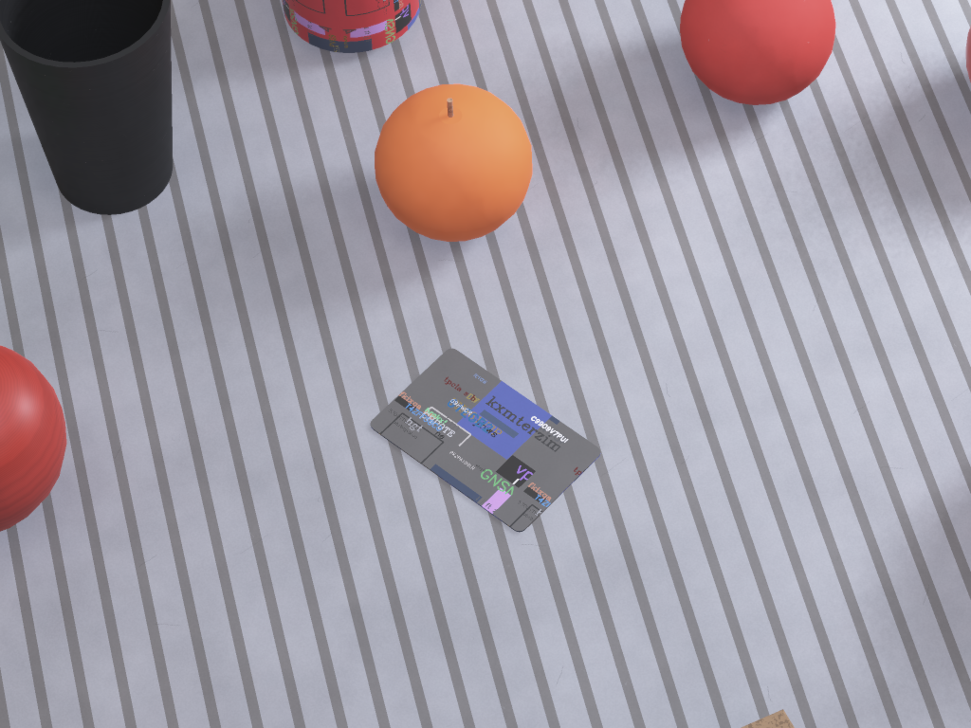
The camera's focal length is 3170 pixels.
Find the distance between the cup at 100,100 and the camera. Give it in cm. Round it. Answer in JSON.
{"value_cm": 135}
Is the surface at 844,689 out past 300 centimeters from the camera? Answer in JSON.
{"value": false}
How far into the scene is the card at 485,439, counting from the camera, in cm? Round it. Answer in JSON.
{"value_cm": 134}
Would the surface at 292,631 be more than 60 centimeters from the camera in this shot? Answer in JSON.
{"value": true}
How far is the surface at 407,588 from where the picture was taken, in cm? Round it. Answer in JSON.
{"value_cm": 130}
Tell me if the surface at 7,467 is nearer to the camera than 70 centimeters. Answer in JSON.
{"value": false}
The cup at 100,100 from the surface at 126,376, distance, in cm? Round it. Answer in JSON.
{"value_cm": 12}
